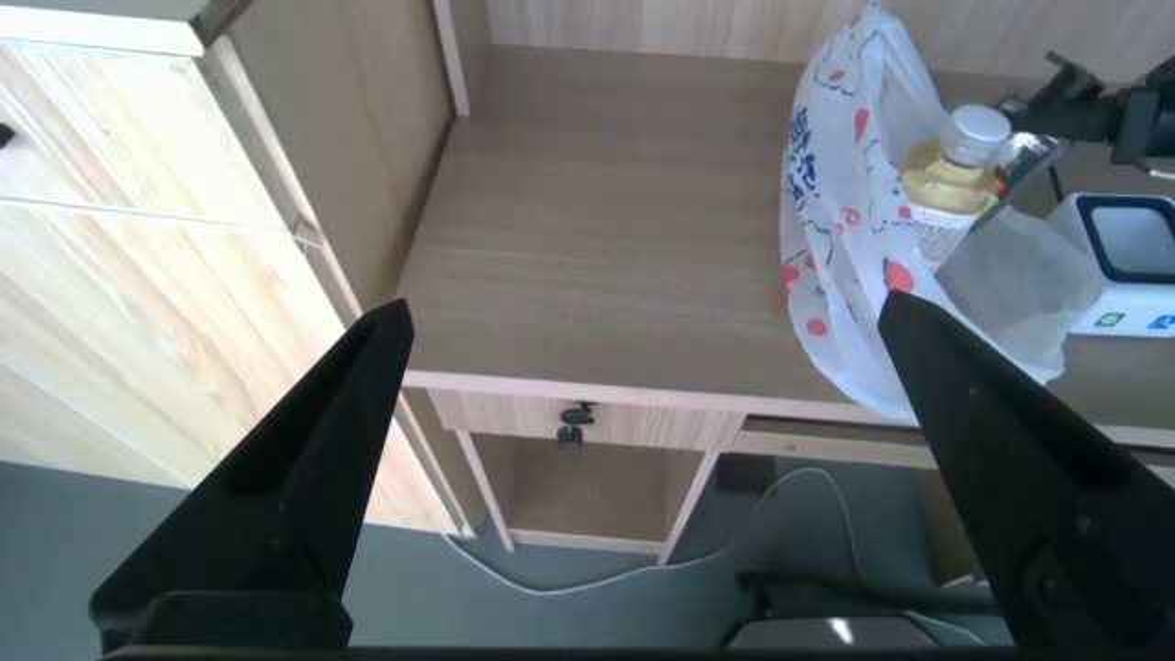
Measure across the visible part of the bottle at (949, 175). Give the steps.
Physical span ~ 6.2 cm
Edge pixels: (917, 147), (987, 209)
Span in the image = sqrt((987 - 917)**2 + (209 - 147)**2) = 94 px
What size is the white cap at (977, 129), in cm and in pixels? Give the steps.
Physical span ~ 4.0 cm
Edge pixels: (960, 164), (988, 109)
Span in the image = sqrt((988 - 960)**2 + (164 - 109)**2) = 62 px
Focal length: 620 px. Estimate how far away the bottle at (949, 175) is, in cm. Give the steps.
Distance = focal length * physical span / span in the image = 620 * 6.2 / 94 = 40.9 cm
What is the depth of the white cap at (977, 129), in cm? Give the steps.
Distance = focal length * physical span / span in the image = 620 * 4.0 / 62 = 40.0 cm
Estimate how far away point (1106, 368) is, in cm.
48.0
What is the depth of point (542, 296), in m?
0.510
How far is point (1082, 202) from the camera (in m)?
0.494
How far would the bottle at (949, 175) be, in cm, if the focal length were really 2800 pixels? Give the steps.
Distance = focal length * physical span / span in the image = 2800 * 6.2 / 94 = 184.7 cm
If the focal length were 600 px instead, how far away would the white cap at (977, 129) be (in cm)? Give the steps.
Distance = focal length * physical span / span in the image = 600 * 4.0 / 62 = 38.7 cm
